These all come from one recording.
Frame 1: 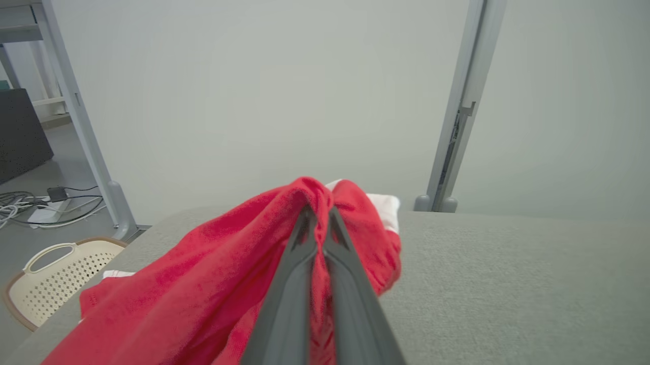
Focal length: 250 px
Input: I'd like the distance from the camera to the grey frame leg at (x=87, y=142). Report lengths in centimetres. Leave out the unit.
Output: 72.4
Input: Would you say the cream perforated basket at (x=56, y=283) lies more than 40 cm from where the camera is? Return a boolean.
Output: true
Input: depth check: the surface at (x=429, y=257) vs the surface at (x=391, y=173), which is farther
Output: surface at (x=391, y=173)
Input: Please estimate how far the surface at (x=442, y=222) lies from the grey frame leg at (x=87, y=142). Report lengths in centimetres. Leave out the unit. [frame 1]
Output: 98.1
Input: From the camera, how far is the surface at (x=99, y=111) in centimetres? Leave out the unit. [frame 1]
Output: 68.8
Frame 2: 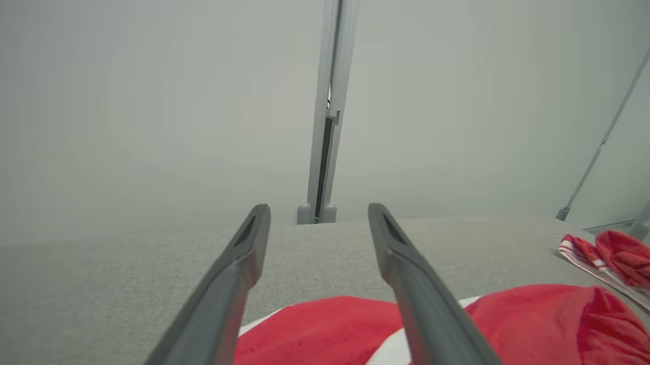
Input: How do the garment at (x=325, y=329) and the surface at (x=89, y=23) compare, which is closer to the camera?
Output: garment at (x=325, y=329)
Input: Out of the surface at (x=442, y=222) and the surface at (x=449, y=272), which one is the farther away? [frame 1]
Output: surface at (x=442, y=222)
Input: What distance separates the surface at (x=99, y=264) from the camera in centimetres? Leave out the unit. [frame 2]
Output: 27.8
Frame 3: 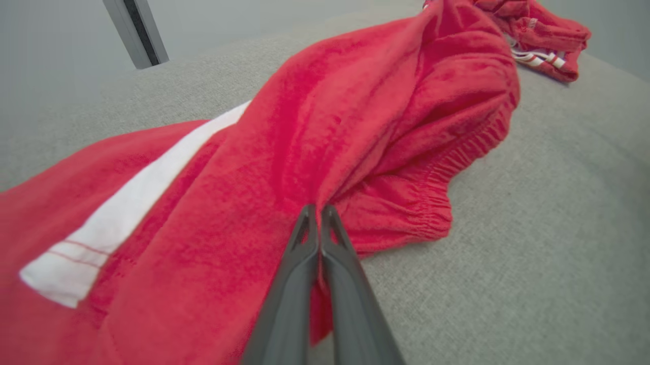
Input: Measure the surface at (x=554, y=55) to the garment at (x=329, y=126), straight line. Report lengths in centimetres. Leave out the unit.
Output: 28.7
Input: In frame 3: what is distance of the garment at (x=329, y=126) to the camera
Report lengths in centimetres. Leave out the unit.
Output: 11.0
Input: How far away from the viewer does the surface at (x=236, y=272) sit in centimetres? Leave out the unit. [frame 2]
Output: 7.2
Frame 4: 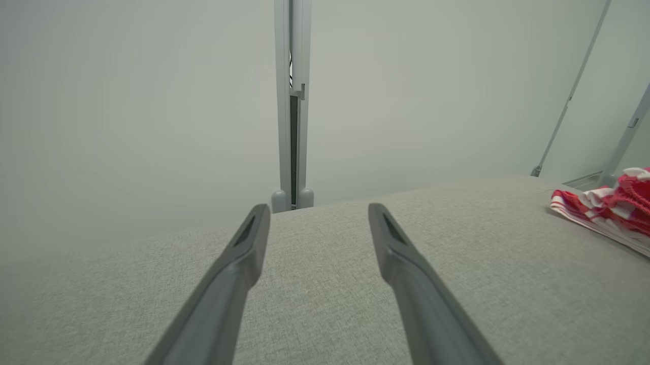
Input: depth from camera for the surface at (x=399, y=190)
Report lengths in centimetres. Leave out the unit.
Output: 82.5
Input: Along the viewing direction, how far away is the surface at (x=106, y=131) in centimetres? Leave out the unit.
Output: 47.1
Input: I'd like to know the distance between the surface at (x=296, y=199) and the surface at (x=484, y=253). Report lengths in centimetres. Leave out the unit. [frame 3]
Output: 11.3
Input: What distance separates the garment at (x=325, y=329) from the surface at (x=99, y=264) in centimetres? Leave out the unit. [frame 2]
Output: 27.6
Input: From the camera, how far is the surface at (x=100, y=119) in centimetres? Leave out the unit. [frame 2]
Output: 51.4
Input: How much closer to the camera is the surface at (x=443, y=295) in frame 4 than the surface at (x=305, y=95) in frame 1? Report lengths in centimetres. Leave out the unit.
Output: 57.2
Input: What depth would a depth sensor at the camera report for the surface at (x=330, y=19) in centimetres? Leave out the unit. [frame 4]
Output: 52.6
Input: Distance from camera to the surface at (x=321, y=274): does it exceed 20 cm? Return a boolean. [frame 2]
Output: true
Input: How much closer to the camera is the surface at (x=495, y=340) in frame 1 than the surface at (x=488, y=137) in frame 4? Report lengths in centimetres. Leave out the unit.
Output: 65.2
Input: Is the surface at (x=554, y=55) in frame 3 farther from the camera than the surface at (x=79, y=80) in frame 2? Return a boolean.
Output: false
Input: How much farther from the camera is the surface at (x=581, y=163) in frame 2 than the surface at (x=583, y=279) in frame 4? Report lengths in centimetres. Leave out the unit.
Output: 69.1
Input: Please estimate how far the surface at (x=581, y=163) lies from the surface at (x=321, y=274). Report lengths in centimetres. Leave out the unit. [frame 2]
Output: 119.4
